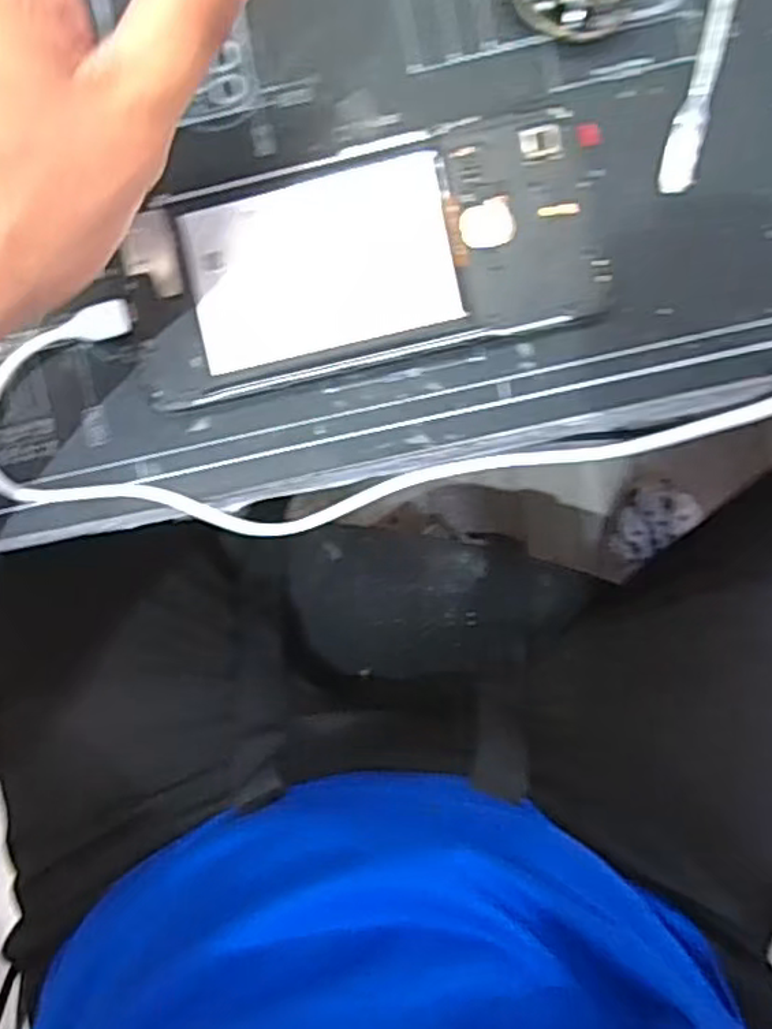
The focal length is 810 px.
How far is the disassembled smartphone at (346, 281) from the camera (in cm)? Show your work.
Opposite edges: (140, 367), (608, 262)
Real size across the view ≈ 16.3 cm
Size in the image = √((608 − 140)² + (367 − 262)²) = 480 px
Depth = focal length × real size / size in the image = 810 × 16.3 / 480 = 27.5 cm
